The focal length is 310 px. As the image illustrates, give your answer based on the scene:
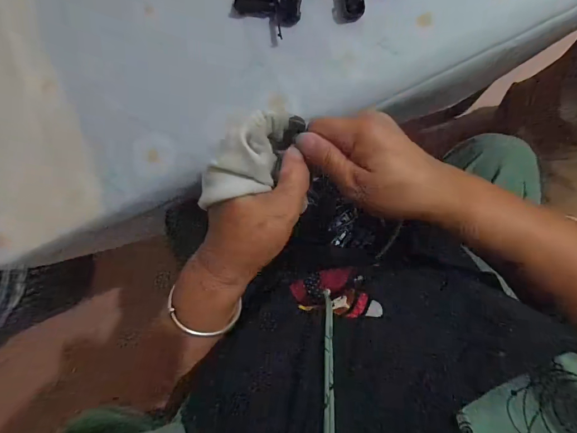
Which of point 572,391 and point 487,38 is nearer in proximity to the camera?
point 572,391

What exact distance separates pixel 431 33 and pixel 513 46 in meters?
0.094

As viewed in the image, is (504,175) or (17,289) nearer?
(504,175)

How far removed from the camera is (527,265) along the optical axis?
0.689ft

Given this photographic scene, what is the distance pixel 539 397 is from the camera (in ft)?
0.518

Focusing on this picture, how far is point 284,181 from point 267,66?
16.2 centimetres

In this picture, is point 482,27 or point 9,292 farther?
point 9,292

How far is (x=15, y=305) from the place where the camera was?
0.679m

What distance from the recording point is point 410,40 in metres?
0.299

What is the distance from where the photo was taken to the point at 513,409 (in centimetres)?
15.9

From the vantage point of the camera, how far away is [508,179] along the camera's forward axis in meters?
0.386

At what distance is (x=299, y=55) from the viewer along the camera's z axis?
312 mm

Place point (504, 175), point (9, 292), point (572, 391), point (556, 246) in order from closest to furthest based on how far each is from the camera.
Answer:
point (572, 391)
point (556, 246)
point (504, 175)
point (9, 292)

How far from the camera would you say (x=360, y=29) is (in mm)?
303

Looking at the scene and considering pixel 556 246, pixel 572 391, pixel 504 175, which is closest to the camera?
pixel 572 391

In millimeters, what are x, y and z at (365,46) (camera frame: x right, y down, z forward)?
(79, -172, 301)

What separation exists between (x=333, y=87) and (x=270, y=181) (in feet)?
0.474

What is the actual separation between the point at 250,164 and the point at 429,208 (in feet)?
0.407

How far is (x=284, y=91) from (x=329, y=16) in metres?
0.094

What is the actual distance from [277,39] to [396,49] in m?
0.122

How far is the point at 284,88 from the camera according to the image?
307 mm

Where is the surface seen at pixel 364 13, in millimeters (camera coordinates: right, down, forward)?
(78, -208, 303)

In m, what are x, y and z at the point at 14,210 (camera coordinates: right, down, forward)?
(-0.268, -0.008, 0.326)
